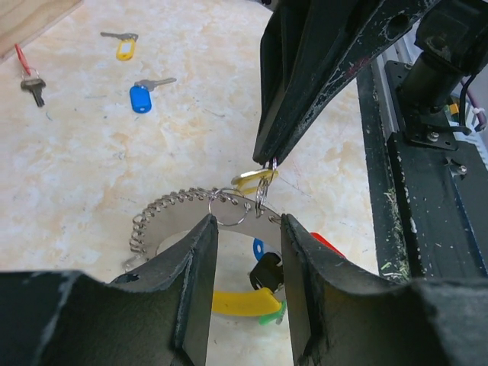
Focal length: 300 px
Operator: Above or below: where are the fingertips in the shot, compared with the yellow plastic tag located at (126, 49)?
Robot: Below.
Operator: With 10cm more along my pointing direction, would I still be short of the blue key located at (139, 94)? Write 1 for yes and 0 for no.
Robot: 1
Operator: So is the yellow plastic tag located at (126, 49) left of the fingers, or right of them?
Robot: Left.
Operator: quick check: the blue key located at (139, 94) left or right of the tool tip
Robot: Left.
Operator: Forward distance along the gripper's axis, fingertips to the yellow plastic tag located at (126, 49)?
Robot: 331mm.
